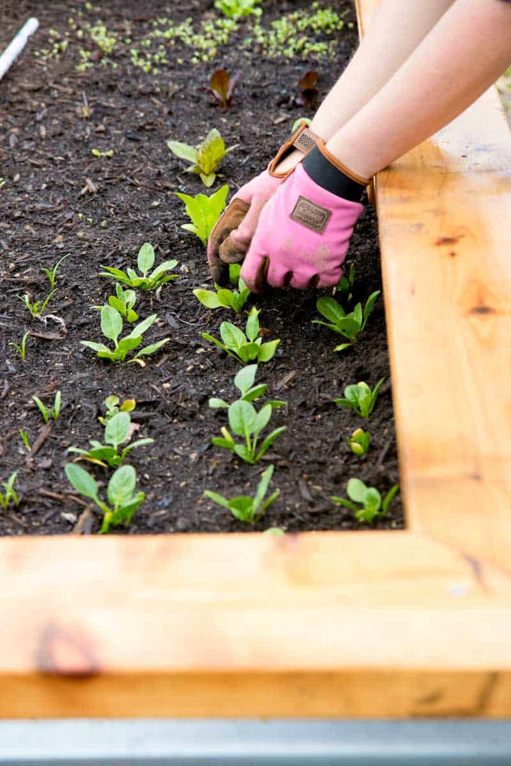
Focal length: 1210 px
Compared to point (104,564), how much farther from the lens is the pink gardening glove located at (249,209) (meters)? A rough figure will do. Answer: ~0.4 metres
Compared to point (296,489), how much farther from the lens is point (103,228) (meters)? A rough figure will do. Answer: ~0.4 metres
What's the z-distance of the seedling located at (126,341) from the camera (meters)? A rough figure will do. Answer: ~1.2 metres
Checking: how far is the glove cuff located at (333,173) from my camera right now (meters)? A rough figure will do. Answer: ~1.2 metres
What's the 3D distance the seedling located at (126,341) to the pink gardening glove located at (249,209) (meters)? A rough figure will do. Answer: ~0.2 metres
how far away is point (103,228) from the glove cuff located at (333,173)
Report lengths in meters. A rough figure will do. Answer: ~0.4 metres
